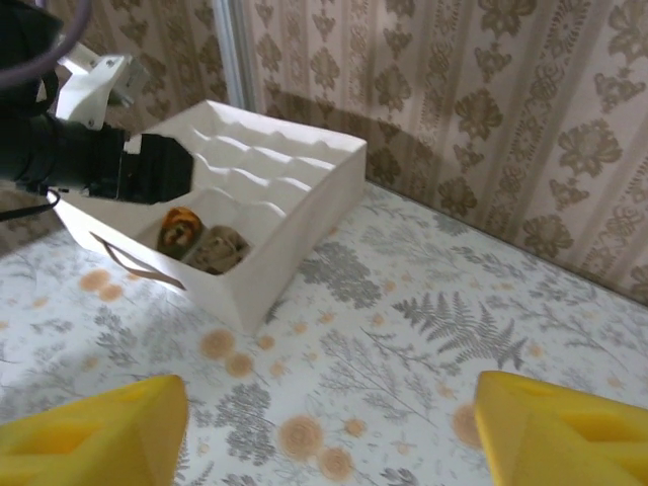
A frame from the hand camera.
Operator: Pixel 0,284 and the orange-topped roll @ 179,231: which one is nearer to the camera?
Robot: the orange-topped roll @ 179,231
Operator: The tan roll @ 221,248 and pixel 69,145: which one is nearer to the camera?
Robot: pixel 69,145
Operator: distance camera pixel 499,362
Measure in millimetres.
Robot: 436 millimetres
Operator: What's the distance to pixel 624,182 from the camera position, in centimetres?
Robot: 45.8 centimetres
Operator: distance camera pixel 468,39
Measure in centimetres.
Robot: 49.8 centimetres
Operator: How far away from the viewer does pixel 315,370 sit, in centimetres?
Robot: 43.5 centimetres
